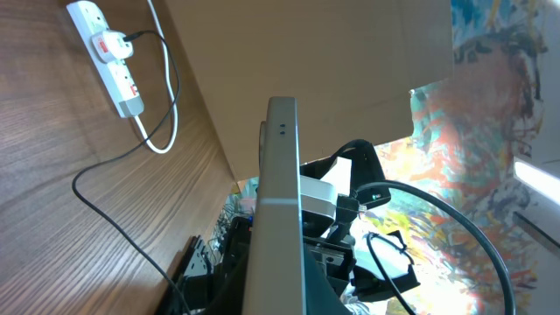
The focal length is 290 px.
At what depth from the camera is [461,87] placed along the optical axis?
91.52 inches

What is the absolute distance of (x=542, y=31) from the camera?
6.996 feet

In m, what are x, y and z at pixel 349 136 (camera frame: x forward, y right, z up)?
(0.984, 0.239, 0.074)

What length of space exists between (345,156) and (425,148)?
256.9cm

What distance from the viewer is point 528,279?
2.915 metres

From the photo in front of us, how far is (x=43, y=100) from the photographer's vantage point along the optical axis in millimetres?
389

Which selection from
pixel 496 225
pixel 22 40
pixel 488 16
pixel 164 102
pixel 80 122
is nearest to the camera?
pixel 22 40

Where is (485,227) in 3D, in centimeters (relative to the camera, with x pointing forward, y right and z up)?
(276.7, 201.7, -68.8)

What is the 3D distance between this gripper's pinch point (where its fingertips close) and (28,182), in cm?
39.9

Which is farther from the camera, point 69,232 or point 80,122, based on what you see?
point 80,122

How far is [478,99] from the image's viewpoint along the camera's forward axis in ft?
7.700

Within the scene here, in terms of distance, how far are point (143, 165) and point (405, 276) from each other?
1.682 feet

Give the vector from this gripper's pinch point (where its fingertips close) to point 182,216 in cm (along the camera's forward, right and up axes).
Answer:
(56.9, -22.9, -10.3)

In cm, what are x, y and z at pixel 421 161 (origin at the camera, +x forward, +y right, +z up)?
(258.0, 128.5, -3.0)

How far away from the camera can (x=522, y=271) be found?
2892 millimetres

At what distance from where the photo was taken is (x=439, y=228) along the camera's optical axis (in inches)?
112.27

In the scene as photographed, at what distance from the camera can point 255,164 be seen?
41.38 inches

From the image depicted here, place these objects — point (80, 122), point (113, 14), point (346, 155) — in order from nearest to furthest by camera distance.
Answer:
point (346, 155), point (80, 122), point (113, 14)

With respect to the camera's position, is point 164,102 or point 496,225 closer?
point 164,102

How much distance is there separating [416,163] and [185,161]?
237.3cm

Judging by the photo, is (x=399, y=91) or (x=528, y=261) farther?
(x=528, y=261)

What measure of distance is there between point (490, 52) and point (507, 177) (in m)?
1.149

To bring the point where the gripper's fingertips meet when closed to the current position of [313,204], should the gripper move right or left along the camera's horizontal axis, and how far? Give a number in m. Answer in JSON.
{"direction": "right", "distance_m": 0.021}

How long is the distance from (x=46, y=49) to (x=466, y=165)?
9.726 ft

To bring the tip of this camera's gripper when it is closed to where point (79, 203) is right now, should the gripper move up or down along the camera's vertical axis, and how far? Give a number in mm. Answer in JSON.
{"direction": "down", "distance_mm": 32}

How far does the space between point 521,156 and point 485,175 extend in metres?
0.327

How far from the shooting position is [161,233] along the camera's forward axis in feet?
1.886
